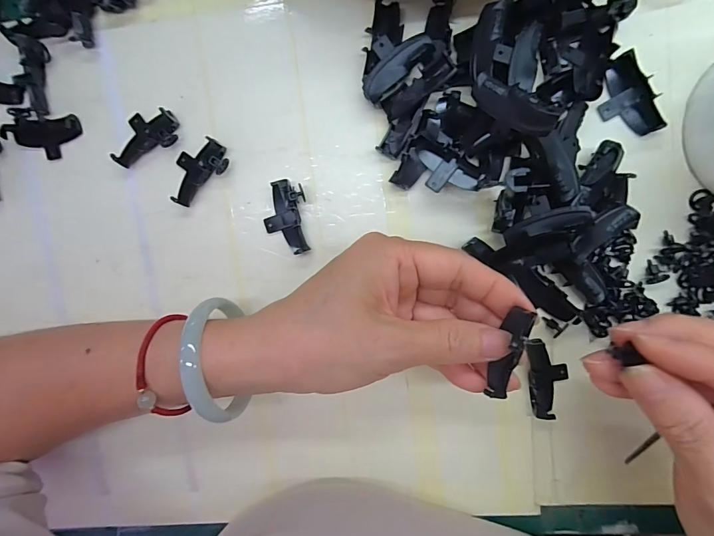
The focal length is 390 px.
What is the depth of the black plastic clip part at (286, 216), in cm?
21.8
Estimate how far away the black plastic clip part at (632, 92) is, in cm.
19.5
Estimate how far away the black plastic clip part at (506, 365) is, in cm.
17.4
